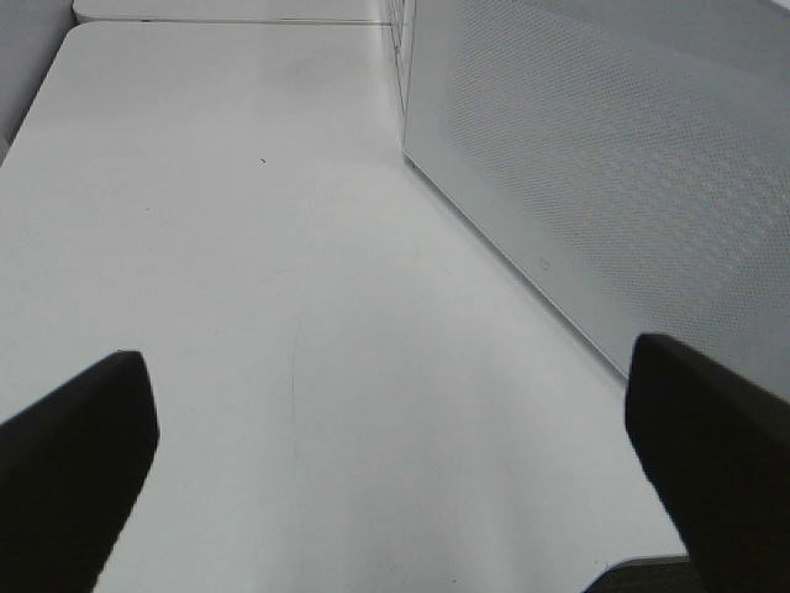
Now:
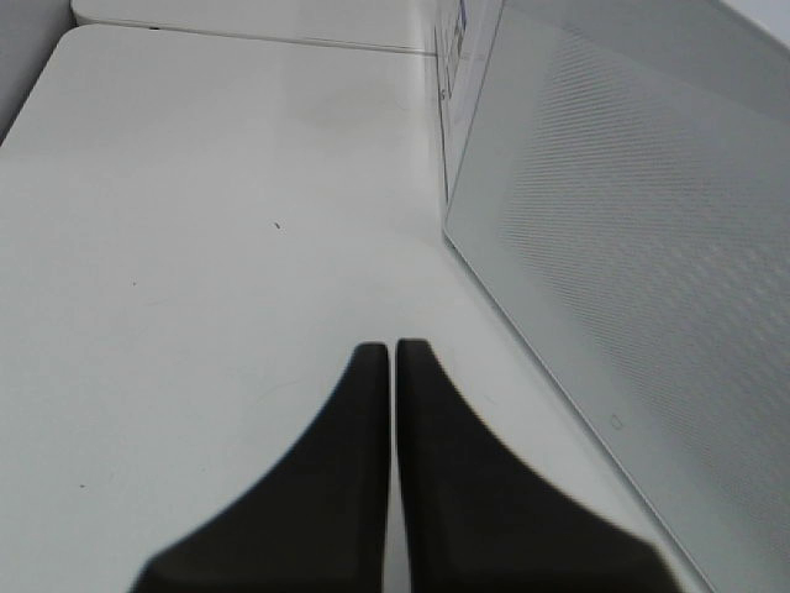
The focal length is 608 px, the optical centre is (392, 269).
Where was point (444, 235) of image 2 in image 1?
[405, 157]
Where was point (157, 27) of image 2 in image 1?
[148, 20]
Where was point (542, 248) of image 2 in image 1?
[475, 137]
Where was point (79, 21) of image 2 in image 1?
[80, 20]
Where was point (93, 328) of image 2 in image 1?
[117, 244]
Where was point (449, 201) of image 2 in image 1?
[404, 125]
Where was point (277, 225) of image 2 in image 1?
[262, 160]
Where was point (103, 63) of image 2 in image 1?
[104, 51]
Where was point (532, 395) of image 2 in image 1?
[483, 269]
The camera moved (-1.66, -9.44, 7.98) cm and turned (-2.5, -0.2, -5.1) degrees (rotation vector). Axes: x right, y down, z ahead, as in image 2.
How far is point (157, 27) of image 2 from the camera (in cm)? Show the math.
In image 1: (148, 20)
Lens distortion: small
With the camera's turn undone = (148, 20) rotated by (2.5, 0.2, 5.1) degrees = (170, -32)
Disparity in y = -32 - 27 = -59 px
Pixels from centre = -32 - 269 = -301 px
Depth = (focal length * move down - pixels from centre * move ahead) / disparity = (608 * (-9.44) - (-301) * 7.98) / (-59) = (-5739.52 - (-2401.98)) / (-59) = -3337.54 / (-59) = 56.6 cm
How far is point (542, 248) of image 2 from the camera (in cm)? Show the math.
In image 1: (475, 137)
Lens distortion: small
With the camera's turn undone = (475, 137) rotated by (2.5, 0.2, 5.1) degrees = (491, 117)
Disparity in y = 117 - 248 = -131 px
Pixels from centre = 117 - 269 = -152 px
Depth = (focal length * move down - pixels from centre * move ahead) / disparity = (608 * (-9.44) - (-152) * 7.98) / (-131) = (-5739.52 - (-1212.96)) / (-131) = -4526.56 / (-131) = 34.6 cm
